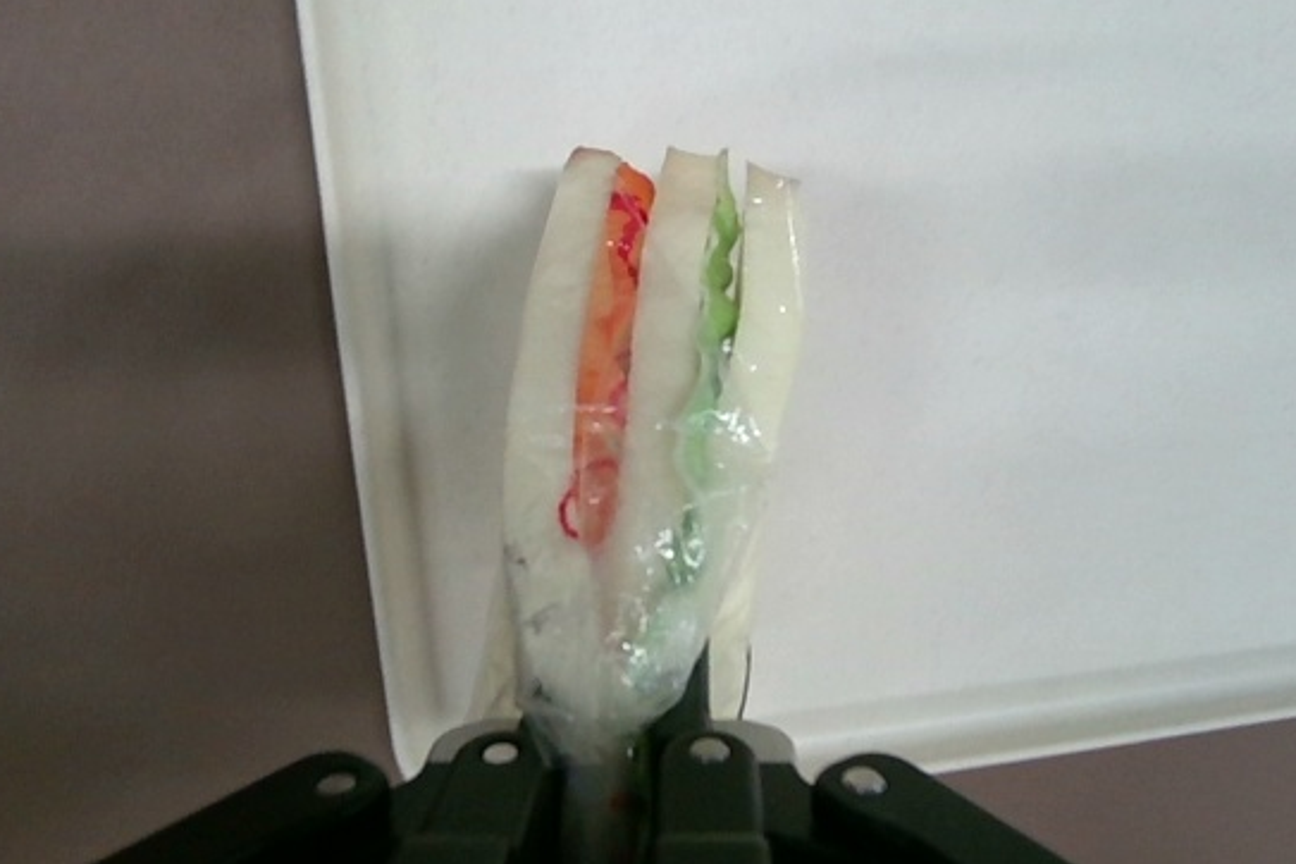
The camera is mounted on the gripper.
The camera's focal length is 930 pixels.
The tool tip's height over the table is 8.5 cm.
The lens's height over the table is 23.0 cm.
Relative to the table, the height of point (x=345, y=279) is 0.0 cm.
